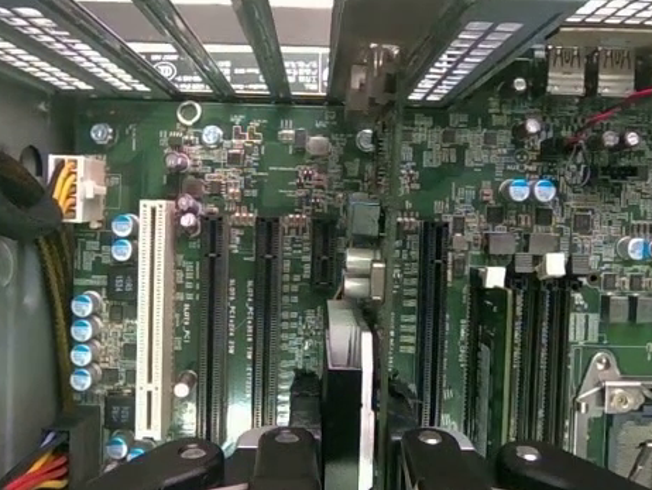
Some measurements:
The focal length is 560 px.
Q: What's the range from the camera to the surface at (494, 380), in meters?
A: Somewhere near 0.200 meters.
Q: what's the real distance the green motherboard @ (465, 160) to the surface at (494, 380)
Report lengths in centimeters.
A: Just about 8.1 centimeters.
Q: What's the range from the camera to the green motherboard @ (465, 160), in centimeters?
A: The depth is 21.0 centimeters.
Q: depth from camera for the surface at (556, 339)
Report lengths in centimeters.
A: The camera is 21.0 centimeters from the surface at (556, 339).
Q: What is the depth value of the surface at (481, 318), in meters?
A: I'd say 0.204 meters.
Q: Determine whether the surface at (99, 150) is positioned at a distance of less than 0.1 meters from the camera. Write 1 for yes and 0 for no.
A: 0
